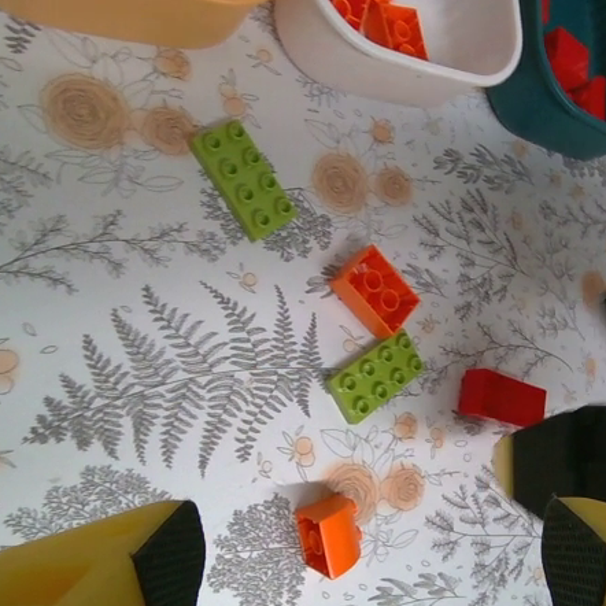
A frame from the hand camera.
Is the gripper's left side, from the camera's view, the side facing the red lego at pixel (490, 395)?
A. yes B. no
B.
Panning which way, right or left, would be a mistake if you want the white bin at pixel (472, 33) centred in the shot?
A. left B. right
A.
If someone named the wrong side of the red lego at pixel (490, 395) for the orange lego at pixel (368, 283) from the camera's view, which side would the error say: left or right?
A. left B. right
B.
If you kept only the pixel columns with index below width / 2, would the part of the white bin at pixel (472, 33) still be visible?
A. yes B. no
B.
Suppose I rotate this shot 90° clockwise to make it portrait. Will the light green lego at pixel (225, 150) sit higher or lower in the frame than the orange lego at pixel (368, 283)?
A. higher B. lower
A.
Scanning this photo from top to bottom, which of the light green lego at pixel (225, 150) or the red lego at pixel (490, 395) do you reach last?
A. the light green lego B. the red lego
B.
